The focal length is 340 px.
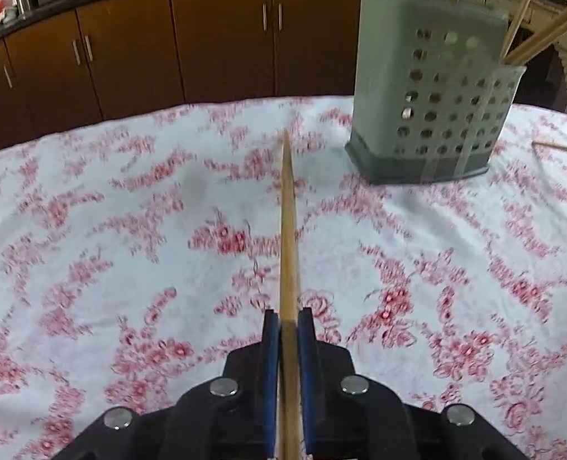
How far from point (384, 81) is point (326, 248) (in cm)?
11.6

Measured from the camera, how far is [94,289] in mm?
187

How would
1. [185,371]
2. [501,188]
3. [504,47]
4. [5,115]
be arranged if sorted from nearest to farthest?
[185,371] < [504,47] < [501,188] < [5,115]

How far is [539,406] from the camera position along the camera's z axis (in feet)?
0.418

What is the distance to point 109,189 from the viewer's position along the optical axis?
10.04 inches

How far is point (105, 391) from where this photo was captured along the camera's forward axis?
0.143 meters

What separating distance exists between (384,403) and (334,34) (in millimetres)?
1428

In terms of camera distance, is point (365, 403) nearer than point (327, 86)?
Yes

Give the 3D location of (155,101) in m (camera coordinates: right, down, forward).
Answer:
(-0.544, -0.547, 1.310)

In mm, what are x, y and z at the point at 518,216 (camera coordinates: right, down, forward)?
(189, -12, 230)

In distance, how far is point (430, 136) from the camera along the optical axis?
0.226 m

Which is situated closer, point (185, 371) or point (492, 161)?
point (185, 371)

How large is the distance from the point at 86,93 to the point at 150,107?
30.2 centimetres

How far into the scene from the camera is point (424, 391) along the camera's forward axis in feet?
0.472

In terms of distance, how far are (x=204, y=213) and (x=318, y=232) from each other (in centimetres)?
7.9

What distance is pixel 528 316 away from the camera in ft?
0.551

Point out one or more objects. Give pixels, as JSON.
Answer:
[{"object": "chopstick", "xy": [288, 230]}]

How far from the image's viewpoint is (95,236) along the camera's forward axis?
0.717ft
